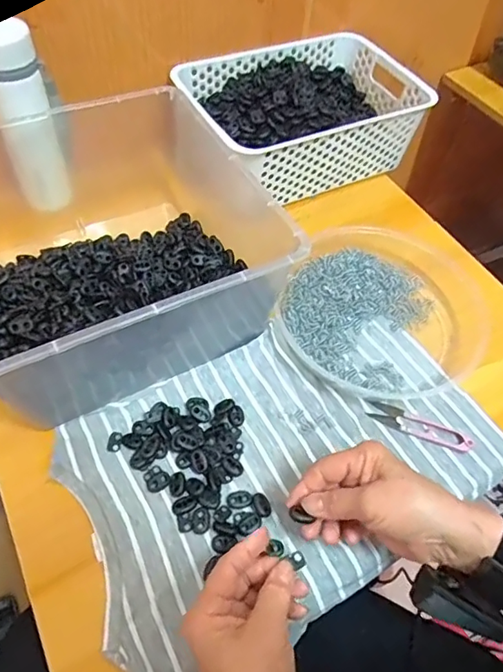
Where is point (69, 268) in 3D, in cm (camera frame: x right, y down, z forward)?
(-19.7, -7.3, 54.7)

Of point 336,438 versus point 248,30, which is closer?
point 336,438

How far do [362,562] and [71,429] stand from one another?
0.939 ft

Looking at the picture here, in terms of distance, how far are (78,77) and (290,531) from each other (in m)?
0.58

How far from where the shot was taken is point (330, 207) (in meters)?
0.76

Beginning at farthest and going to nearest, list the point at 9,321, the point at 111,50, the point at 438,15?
the point at 438,15
the point at 111,50
the point at 9,321

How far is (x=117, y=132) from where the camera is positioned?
0.72 meters

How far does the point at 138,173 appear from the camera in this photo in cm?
74.8

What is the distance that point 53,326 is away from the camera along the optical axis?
0.47 metres

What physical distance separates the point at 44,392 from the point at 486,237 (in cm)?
108.3

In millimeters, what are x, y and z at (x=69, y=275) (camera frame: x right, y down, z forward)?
(-193, -65, 538)

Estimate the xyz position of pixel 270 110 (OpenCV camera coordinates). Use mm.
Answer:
(25, -301, 675)

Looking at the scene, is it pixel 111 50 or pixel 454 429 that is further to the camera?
pixel 111 50

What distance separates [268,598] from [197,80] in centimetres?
63.5

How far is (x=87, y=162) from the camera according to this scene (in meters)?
0.73

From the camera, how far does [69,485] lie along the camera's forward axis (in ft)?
1.48

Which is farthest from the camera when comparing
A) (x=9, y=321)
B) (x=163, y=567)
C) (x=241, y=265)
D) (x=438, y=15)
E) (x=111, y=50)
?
(x=438, y=15)

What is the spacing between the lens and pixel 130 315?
15.00 inches

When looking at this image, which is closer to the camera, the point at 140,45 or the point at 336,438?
the point at 336,438

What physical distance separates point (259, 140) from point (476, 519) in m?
0.51

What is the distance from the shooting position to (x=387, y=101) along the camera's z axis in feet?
2.46

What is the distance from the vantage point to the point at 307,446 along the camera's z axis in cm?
48.8

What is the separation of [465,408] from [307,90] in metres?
0.47
